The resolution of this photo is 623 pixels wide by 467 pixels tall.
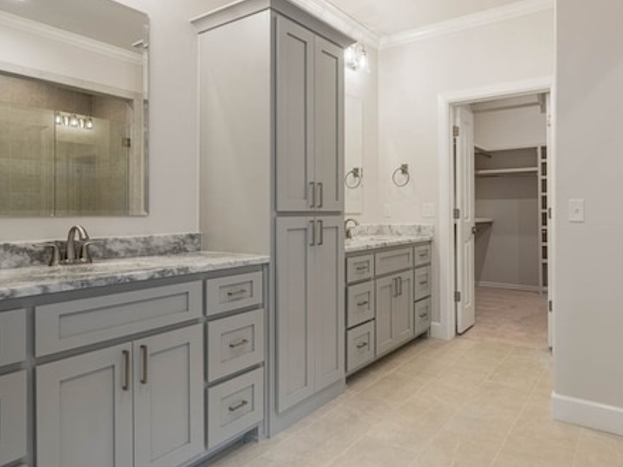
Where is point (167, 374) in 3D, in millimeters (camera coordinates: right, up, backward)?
(-564, -561, -1946)

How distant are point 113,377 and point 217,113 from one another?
56.6 inches

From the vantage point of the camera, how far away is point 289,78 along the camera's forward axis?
2.42 metres

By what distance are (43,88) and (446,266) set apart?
9.98 feet

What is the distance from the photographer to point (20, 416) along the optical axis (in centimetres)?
156

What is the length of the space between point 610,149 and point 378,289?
1745mm

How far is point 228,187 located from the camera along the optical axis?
2.52 m

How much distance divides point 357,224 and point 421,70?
151 centimetres

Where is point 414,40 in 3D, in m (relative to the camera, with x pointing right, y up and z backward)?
(0.94, 1.76, -3.96)

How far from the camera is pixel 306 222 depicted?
256cm

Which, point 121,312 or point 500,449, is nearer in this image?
point 121,312

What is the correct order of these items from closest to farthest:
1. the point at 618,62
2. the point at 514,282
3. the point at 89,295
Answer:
1. the point at 89,295
2. the point at 618,62
3. the point at 514,282

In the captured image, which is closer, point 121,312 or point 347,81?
point 121,312

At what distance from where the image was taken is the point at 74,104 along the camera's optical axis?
2205 millimetres

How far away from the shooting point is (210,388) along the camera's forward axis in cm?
210

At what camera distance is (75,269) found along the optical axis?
1.95 m

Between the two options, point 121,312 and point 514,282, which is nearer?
point 121,312

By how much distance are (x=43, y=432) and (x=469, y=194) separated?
3.60 m

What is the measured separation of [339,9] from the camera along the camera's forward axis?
3630 mm

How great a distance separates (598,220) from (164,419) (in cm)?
225

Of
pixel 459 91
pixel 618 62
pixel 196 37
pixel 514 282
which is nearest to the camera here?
pixel 618 62

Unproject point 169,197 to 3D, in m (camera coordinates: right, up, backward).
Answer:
(-0.75, 0.20, -2.55)

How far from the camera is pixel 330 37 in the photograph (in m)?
2.66
